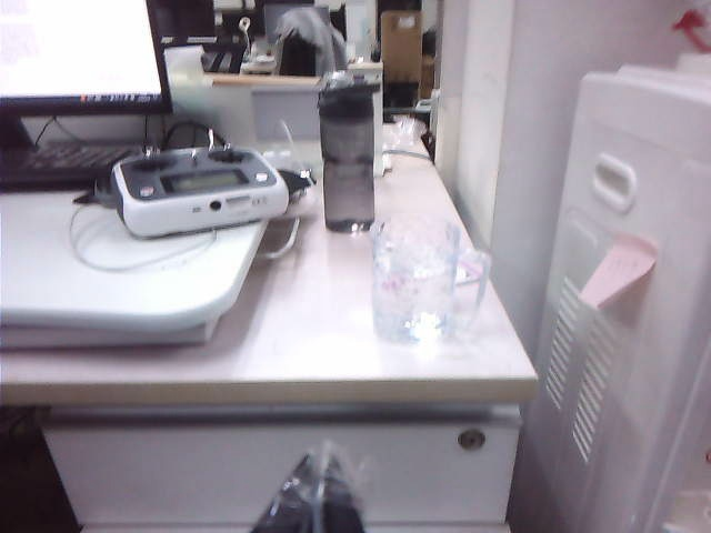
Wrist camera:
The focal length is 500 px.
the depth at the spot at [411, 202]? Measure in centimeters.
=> 77.8
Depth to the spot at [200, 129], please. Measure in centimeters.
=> 87.7
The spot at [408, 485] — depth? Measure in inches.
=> 18.9
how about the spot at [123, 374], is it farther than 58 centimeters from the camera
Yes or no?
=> no
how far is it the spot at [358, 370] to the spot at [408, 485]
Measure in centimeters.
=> 14.7
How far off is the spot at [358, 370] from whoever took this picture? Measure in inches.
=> 16.3
